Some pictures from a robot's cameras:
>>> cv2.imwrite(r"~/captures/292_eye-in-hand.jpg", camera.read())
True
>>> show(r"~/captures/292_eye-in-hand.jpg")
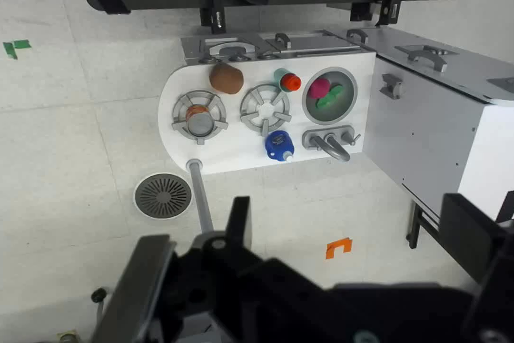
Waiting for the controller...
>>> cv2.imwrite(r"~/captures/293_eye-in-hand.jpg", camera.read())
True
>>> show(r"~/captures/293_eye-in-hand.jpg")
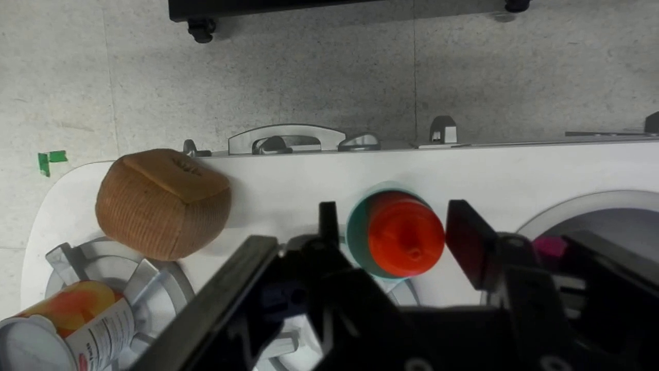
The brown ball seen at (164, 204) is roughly 8 cm across.
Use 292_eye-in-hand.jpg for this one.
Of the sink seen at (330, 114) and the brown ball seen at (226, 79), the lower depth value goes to the brown ball.
